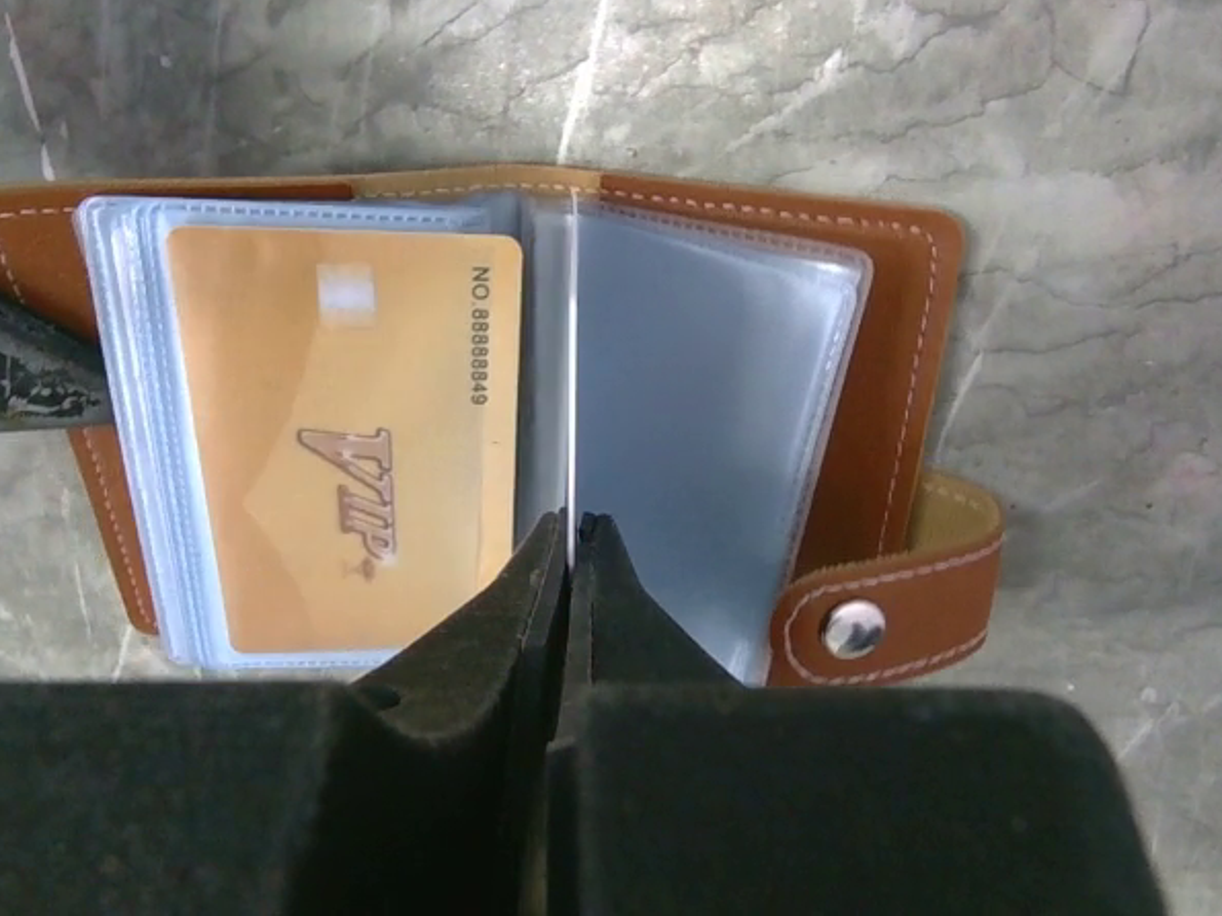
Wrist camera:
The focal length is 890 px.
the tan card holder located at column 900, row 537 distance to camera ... 14 cm.
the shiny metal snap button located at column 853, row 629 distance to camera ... 13 cm.
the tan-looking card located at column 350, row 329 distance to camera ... 15 cm.
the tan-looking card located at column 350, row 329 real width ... 5 cm.
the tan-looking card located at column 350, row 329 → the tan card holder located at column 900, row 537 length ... 10 cm.
